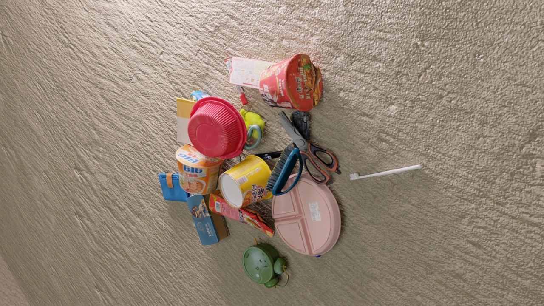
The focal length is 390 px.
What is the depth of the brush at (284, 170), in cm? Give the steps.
Edges: (298, 148), (274, 195)
Actual span across the line of sight ~ 14.0 cm
Apparent span = sqrt((298 - 274)**2 + (195 - 148)**2) = 53 px
Distance = focal length * actual span / apparent span = 390 * 14.0 / 53 = 103.0 cm
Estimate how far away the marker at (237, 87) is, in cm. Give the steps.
Edges: (226, 58), (245, 104)
Actual span across the line of sight ~ 14.7 cm
Apparent span = sqrt((245 - 226)**2 + (104 - 58)**2) = 50 px
Distance = focal length * actual span / apparent span = 390 * 14.7 / 50 = 114.7 cm
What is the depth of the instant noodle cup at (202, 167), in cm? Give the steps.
Edges: (192, 145), (192, 194)
Actual span across the line of sight ~ 15.2 cm
Apparent span = 194 - 145 = 49 px
Distance = focal length * actual span / apparent span = 390 * 15.2 / 49 = 121.0 cm
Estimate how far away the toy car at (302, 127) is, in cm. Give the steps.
Edges: (306, 112), (306, 140)
Actual span across the line of sight ~ 7.2 cm
Apparent span = 140 - 112 = 28 px
Distance = focal length * actual span / apparent span = 390 * 7.2 / 28 = 100.3 cm
